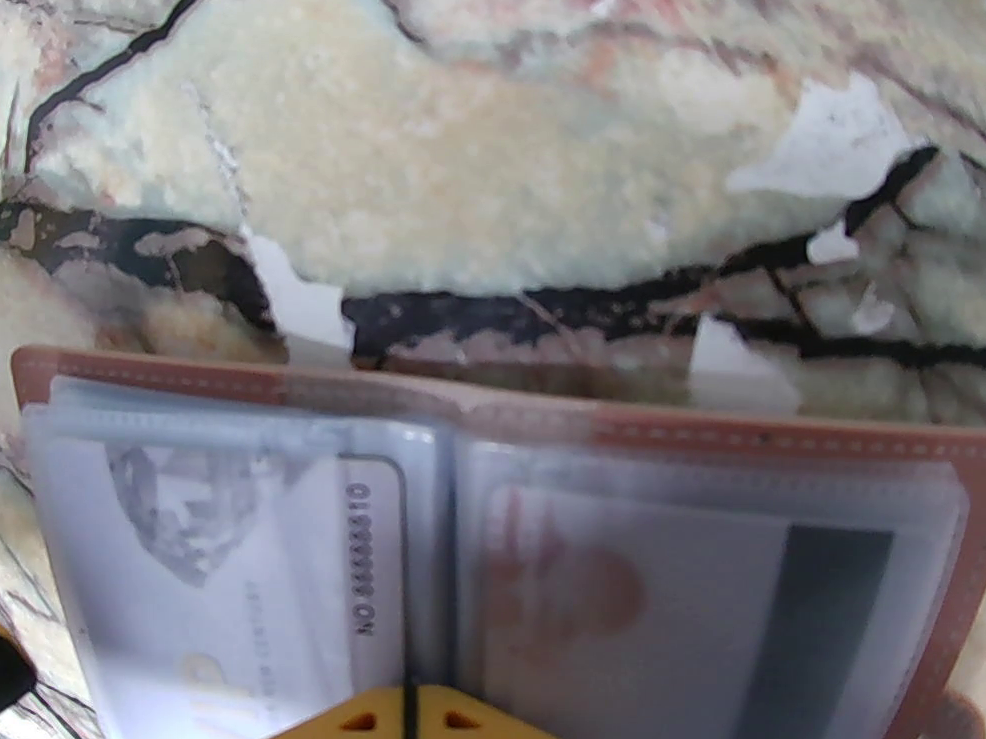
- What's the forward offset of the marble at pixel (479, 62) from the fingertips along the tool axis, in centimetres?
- 3.3 centimetres
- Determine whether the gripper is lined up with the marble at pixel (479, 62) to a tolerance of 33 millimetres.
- no
